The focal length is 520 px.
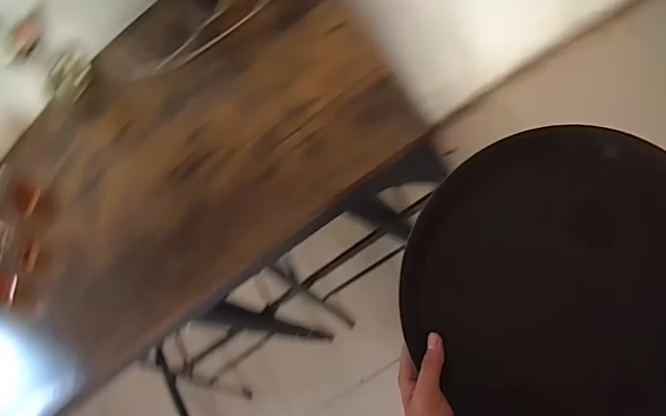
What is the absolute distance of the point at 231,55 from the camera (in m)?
0.763

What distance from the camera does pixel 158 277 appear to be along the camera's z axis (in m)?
0.712

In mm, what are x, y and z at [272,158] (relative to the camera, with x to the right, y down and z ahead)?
(-81, -62, 671)

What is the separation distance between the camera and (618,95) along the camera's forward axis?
141.1 centimetres

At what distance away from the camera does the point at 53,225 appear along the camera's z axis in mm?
829

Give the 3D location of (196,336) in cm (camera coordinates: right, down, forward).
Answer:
(-46.0, 40.7, 158.1)

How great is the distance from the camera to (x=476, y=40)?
1462 mm

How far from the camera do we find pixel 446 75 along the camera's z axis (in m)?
1.588

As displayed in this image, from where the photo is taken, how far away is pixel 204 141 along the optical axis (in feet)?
2.384

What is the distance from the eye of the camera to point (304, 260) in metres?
1.618

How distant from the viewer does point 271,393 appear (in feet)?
5.693

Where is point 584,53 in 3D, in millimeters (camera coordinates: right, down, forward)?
(899, -562, 1643)
